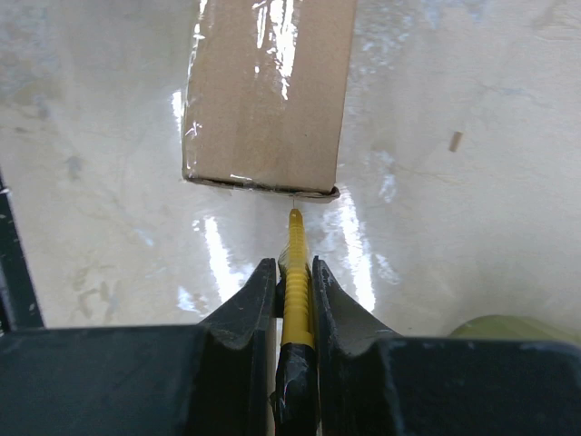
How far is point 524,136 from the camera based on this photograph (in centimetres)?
31.0

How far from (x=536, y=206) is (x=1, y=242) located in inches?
19.58

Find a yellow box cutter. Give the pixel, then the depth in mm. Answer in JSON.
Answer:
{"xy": [296, 272], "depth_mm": 125}

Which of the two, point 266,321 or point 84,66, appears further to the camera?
point 84,66

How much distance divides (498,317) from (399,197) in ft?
0.44

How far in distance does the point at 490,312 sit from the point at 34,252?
1.402 feet

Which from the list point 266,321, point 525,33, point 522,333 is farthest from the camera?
point 525,33

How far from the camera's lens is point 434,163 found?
31.4 cm

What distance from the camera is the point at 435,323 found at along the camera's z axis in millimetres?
323

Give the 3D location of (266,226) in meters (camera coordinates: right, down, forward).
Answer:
(-0.028, 0.003, 0.324)

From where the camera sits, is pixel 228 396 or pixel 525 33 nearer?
pixel 228 396

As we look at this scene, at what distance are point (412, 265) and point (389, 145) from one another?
0.357 ft

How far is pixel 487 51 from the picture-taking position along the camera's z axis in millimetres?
307

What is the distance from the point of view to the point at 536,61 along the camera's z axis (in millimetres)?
305

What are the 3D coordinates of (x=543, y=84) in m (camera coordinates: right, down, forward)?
(0.213, -0.120, 0.306)

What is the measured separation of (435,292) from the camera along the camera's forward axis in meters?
0.32

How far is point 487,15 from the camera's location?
0.30 m

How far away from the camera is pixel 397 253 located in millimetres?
321
